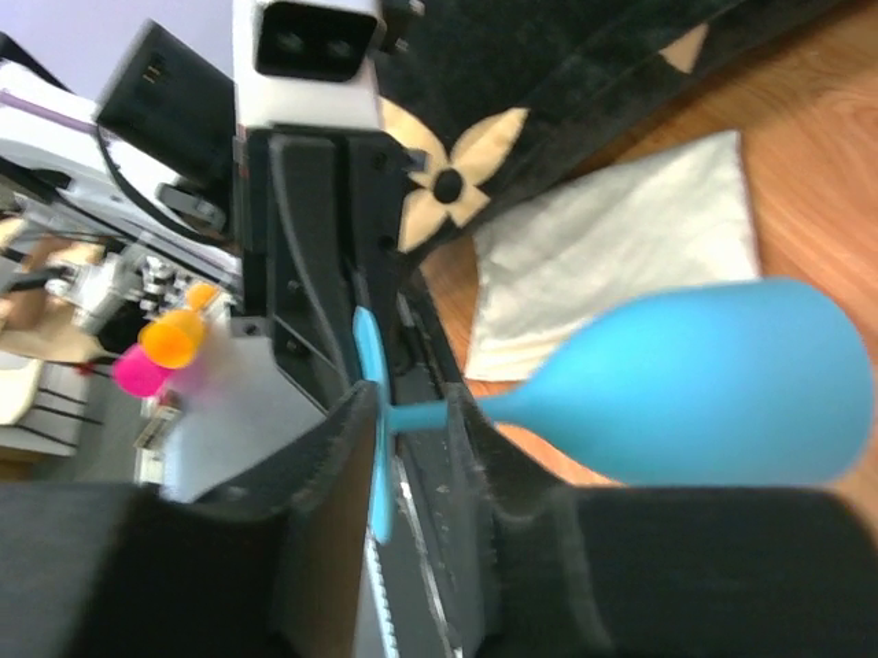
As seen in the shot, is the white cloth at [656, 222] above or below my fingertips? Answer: In the shot, the white cloth at [656, 222] is above the fingertips.
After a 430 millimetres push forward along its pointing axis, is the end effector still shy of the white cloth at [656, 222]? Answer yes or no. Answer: no
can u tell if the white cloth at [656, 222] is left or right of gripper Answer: It's right for the white cloth at [656, 222].
